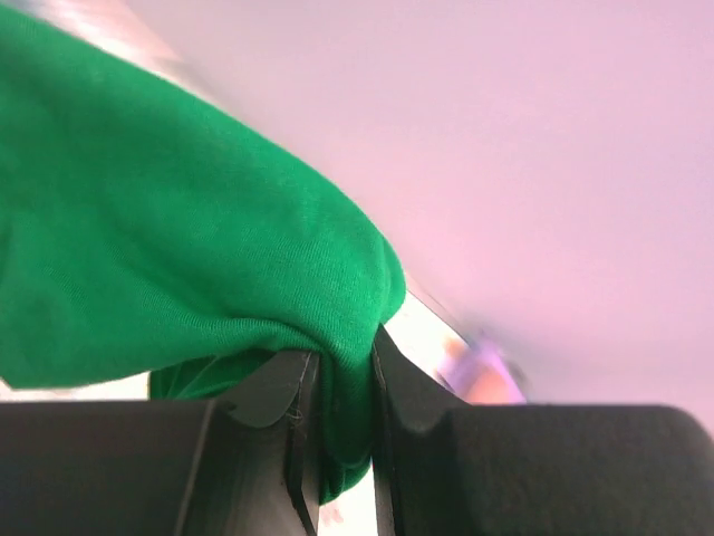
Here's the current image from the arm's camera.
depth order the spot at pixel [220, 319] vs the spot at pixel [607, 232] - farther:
The spot at pixel [607, 232]
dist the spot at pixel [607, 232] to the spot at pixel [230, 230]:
53.5 cm
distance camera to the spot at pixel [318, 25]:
42.7 cm
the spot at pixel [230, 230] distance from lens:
12.6 cm
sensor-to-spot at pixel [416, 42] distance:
40.7 cm
